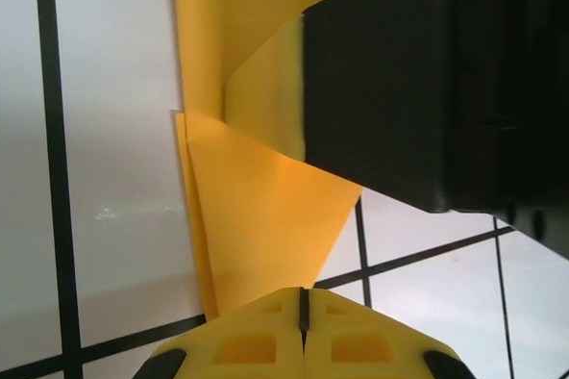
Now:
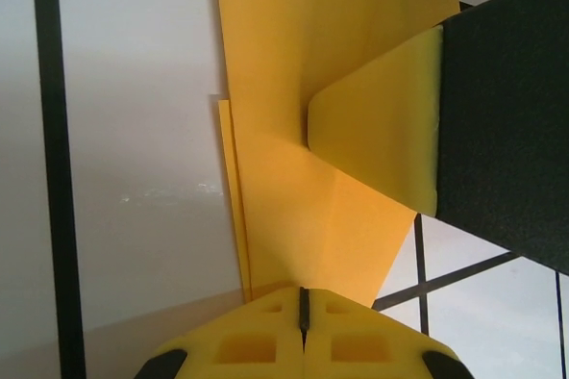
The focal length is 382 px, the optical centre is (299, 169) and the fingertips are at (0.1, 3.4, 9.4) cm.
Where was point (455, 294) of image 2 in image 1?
[396, 281]
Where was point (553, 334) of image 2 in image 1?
[498, 324]
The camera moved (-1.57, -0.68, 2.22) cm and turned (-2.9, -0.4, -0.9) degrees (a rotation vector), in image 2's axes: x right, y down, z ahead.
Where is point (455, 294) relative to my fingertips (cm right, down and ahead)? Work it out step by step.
Same point in image 1: (396, 281)
Lens distortion: small
Corrected for the turn = (396, 281) rotated by (2.9, 0.4, 0.9) degrees = (396, 262)
Disparity in x = 396 − 455 = -59 px
Pixels from centre = 396 − 299 = 97 px
Depth = (focal length × move right − pixels from centre × move ahead) ÷ disparity = (382 × (-1.57) − 97 × 2.22) ÷ (-59) = (-599.74 − 215.34) ÷ (-59) = -815.08 ÷ (-59) = 13.8 cm
Right of the camera = (x − centre x) × depth ÷ focal length = (455 − 299) × 13.8 ÷ 382 = 5.6 cm
Down from the camera = (y − centre y) × depth ÷ focal length = (294 − 169) × 13.8 ÷ 382 = 4.5 cm
From the fingertips = (right, down, depth) − fingertips = (5.6, 4.5, 13.8) − (0.1, 3.4, 9.4) = (5.5, 1.1, 4.4) cm
If I closed now, would that point be between the fingertips? no
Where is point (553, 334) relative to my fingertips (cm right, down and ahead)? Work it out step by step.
Same point in image 1: (498, 324)
Lens distortion: small
Corrected for the turn = (498, 324) rotated by (2.9, 0.4, 0.9) degrees = (495, 305)
Disparity in x = 495 − 553 = -58 px
Pixels from centre = 495 − 299 = 196 px
Depth = (focal length × move right − pixels from centre × move ahead) ÷ disparity = (382 × (-1.57) − 196 × 2.22) ÷ (-58) = (-599.74 − 435.12) ÷ (-58) = -1034.86 ÷ (-58) = 17.8 cm
Right of the camera ≈ 12.0 cm
Down from the camera ≈ 7.8 cm
From the fingertips = (right, down, depth) − fingertips = (12.0, 7.8, 17.8) − (0.1, 3.4, 9.4) = (11.9, 4.4, 8.4) cm
If I closed now, would that point be between the fingertips? no
